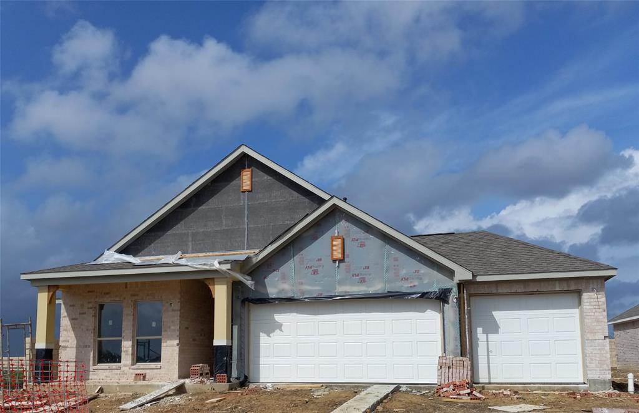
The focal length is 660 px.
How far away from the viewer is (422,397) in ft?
50.0

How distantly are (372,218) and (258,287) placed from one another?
3.75 meters

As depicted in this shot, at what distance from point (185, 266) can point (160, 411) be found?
415cm

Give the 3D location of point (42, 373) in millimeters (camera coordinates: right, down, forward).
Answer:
(-7940, 4778, 18812)

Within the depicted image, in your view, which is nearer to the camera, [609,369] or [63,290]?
[609,369]

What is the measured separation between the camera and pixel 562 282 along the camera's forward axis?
16.6 metres

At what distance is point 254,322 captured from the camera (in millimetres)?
18312

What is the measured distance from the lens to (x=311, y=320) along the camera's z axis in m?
17.9

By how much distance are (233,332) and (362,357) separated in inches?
142

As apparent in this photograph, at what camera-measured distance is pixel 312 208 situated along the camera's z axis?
20.1 m

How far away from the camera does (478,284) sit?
1702 cm

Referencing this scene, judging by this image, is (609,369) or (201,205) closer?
(609,369)

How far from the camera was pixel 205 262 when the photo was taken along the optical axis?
58.5ft

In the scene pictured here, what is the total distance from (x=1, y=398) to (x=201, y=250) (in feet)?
22.5

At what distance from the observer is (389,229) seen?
17219 mm

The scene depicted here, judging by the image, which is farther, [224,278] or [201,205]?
[201,205]

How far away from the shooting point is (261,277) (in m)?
18.3

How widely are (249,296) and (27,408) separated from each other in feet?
20.2

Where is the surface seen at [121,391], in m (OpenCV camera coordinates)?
(-5.38, 5.04, 17.89)

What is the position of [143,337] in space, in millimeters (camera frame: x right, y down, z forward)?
(-5101, 3782, 19016)

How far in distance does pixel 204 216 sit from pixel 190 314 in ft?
10.8
